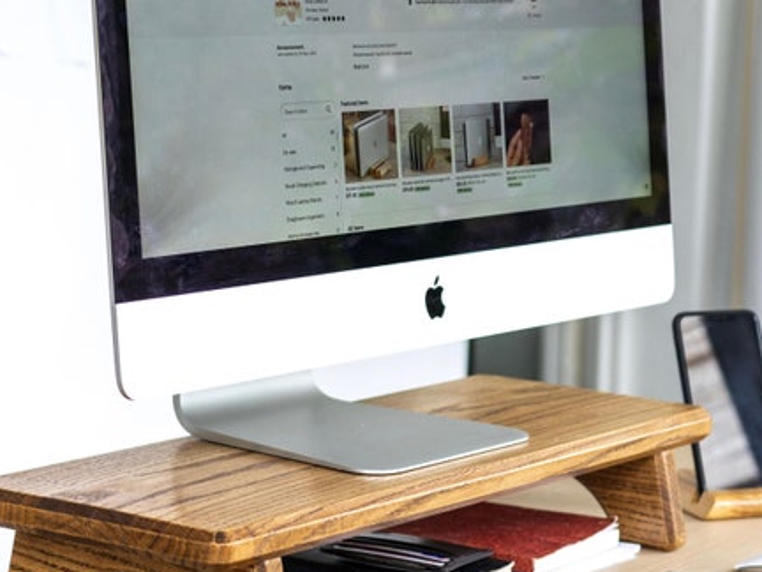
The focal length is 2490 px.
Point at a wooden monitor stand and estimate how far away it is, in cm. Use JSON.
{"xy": [298, 509], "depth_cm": 158.0}
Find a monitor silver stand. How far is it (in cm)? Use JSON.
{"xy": [332, 426], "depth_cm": 176.9}
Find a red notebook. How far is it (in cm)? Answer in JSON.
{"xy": [522, 534], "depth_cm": 182.8}
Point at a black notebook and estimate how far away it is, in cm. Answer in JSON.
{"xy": [403, 567], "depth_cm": 171.0}
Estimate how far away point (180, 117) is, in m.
1.617
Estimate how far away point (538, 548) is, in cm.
179.0
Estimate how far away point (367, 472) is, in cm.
166.2
